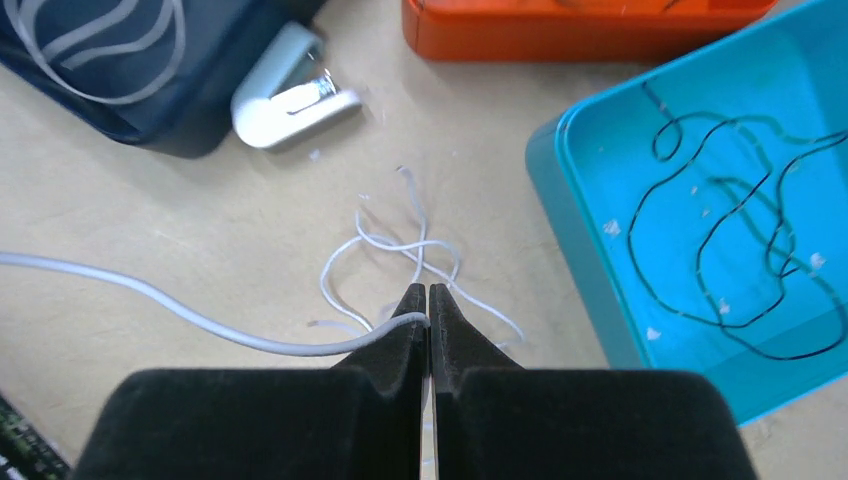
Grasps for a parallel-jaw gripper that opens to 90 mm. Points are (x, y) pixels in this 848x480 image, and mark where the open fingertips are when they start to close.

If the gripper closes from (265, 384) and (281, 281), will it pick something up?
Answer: No

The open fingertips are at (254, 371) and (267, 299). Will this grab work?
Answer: No

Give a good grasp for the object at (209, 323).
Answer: [[169, 322], [179, 273]]

